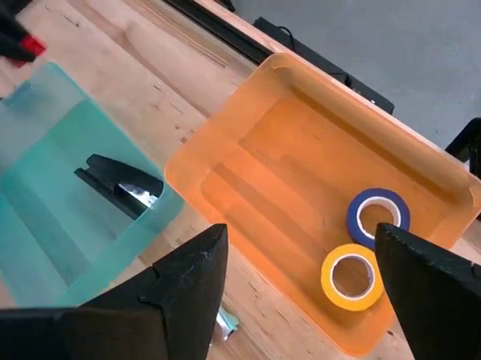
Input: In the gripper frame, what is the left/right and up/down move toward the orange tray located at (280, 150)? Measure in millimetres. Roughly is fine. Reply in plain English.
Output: Shift 5 mm to the left and 47 mm down.
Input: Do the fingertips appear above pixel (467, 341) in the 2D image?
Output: Yes.
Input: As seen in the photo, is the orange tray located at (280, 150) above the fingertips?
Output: Yes.
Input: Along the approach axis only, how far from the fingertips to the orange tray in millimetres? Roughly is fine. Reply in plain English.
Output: The orange tray: 279 mm.
